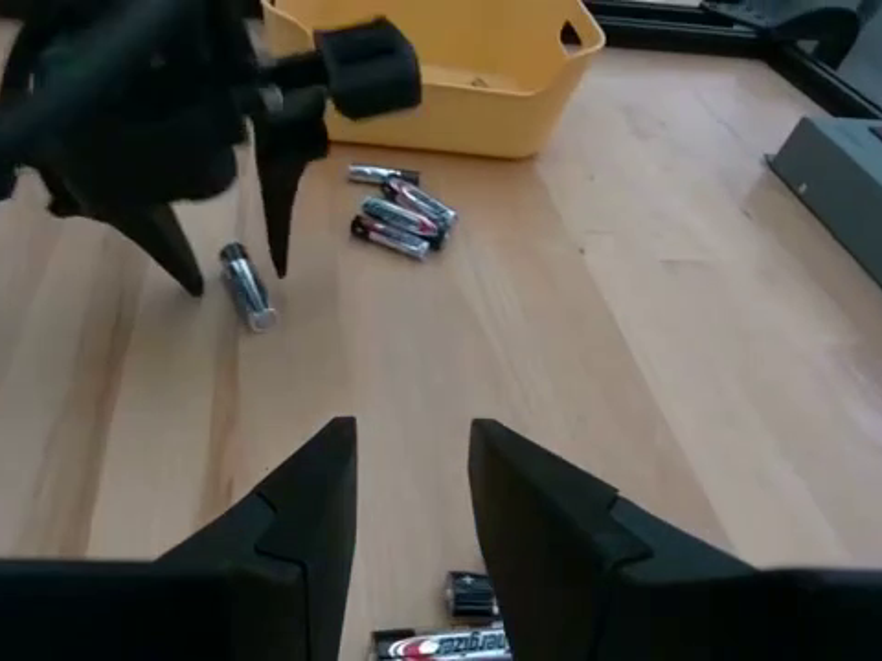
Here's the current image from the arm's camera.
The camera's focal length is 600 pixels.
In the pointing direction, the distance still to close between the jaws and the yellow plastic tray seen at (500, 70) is 396 mm.
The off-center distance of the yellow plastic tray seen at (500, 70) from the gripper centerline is 95 mm right.
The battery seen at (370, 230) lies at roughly 315 mm from the camera.
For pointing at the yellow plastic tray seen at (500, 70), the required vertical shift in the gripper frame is up.
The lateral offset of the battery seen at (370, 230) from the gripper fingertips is 6 mm left.
